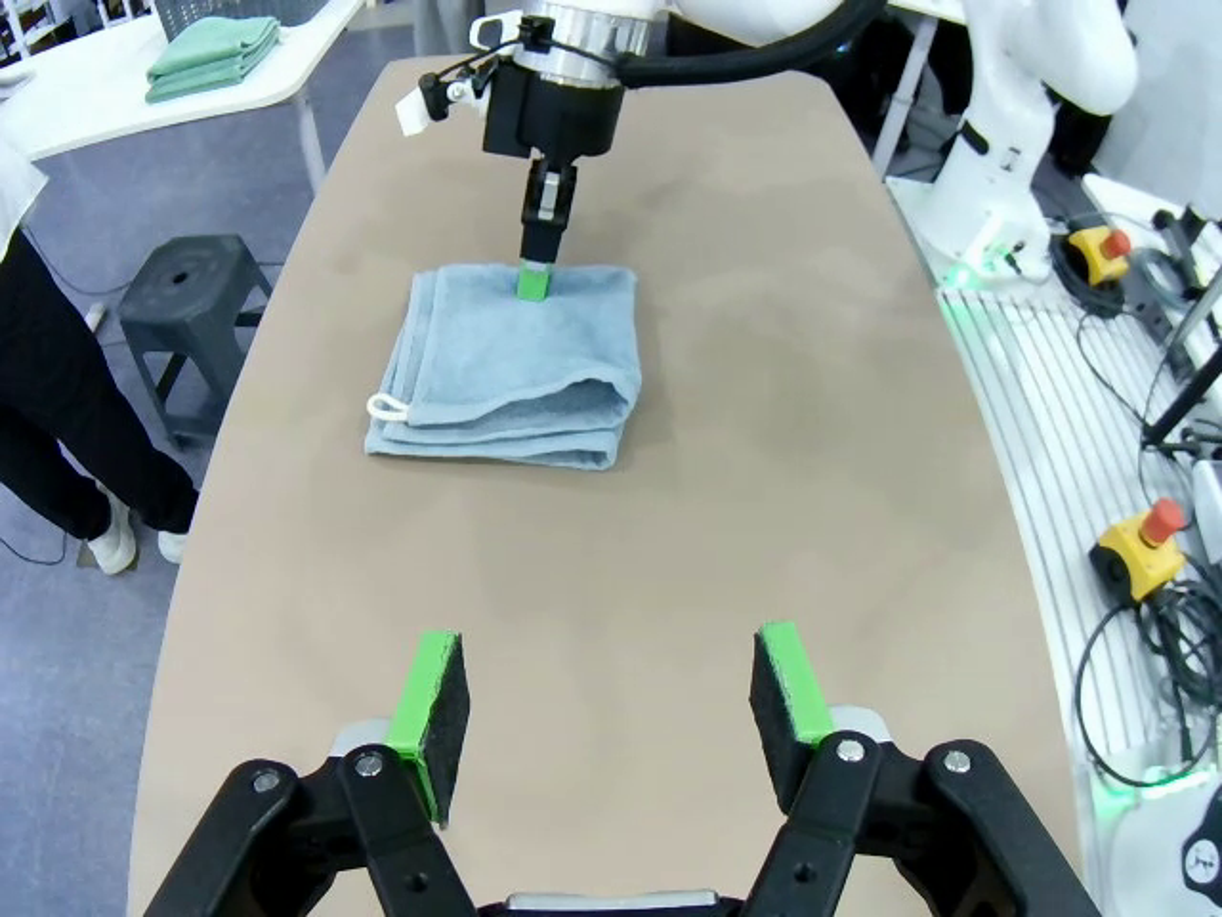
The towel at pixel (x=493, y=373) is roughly nineteen centimetres across.
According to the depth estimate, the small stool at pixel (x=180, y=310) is one hundred sixteen centimetres from the camera.
